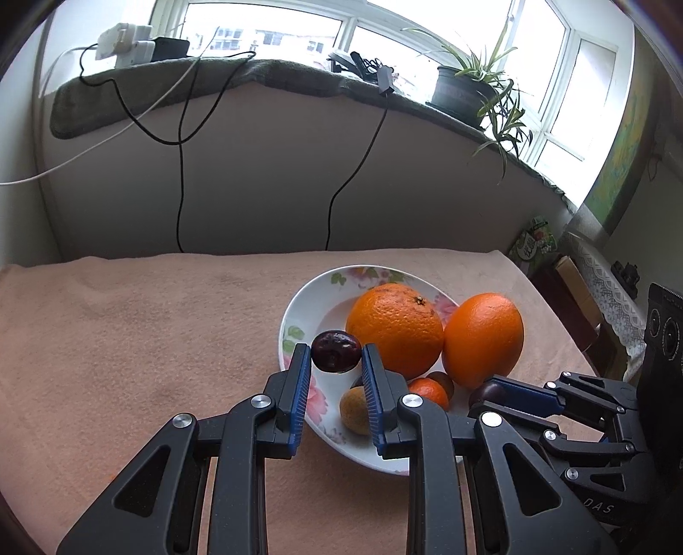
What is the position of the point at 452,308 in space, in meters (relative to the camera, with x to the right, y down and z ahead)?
(0.112, 0.023, 0.235)

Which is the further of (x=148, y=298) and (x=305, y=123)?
(x=305, y=123)

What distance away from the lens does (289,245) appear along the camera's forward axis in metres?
0.433

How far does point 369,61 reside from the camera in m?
0.356

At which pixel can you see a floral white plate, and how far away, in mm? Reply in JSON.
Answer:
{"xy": [299, 312], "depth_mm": 187}

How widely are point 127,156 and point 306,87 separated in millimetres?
253

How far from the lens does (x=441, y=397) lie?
0.146 metres

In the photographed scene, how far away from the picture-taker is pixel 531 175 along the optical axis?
1.719ft

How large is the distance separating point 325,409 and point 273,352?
0.207ft

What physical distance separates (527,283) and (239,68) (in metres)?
0.561

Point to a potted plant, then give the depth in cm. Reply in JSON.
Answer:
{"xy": [465, 92], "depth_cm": 37.4}

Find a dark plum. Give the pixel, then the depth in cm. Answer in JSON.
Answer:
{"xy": [336, 351], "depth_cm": 11.6}

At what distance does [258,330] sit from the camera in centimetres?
19.7

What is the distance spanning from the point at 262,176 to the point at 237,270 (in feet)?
0.551

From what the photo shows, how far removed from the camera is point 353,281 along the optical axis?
9.04 inches

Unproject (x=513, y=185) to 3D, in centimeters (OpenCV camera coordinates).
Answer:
(45.9, -25.6, 53.2)

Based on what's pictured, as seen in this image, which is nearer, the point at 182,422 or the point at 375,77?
the point at 182,422

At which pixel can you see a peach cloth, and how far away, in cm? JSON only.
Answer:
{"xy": [150, 342], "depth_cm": 15.8}

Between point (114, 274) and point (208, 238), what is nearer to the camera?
point (114, 274)

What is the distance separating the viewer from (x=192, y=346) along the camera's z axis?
0.555 feet

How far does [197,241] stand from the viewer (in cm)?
36.2

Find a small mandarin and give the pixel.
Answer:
(429, 391)
